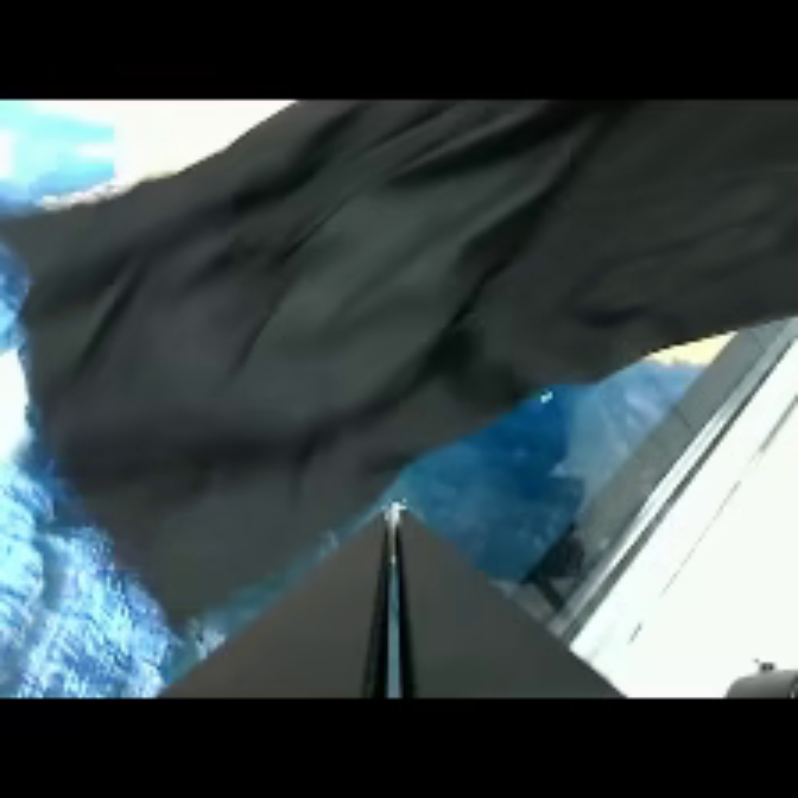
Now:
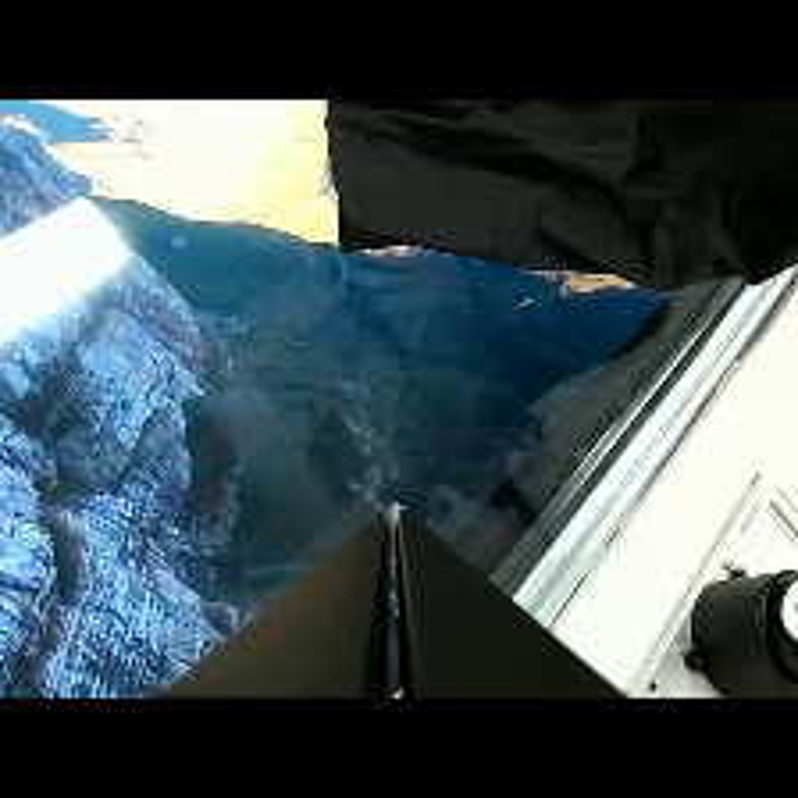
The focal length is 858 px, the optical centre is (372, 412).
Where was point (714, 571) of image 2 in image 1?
[744, 664]
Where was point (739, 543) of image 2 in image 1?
[768, 636]
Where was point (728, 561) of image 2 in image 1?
[758, 654]
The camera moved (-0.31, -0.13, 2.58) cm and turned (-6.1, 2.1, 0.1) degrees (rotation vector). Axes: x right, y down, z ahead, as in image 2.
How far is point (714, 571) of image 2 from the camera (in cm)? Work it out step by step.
Match in image 1: (744, 664)
Lens distortion: small
Without the rotation = (744, 664) rotated by (6.1, -2.1, -0.1) degrees = (699, 564)
Parallax in x = 699 − 714 = -15 px
Pixels from centre = 699 − 372 = 327 px
Depth = (focal length × move right − pixels from centre × move ahead) / parallax = (858 × (-0.31) − 327 × 2.58) / (-15) = (-265.98 − 843.66) / (-15) = -1109.64 / (-15) = 74.0 cm
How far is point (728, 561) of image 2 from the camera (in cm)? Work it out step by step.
Match in image 1: (758, 654)
Lens distortion: small
Without the rotation = (758, 654) rotated by (6.1, -2.1, -0.1) degrees = (713, 554)
Parallax in x = 713 − 728 = -15 px
Pixels from centre = 713 − 372 = 341 px
Depth = (focal length × move right − pixels from centre × move ahead) / parallax = (858 × (-0.31) − 341 × 2.58) / (-15) = (-265.98 − 879.78) / (-15) = -1145.76 / (-15) = 76.4 cm
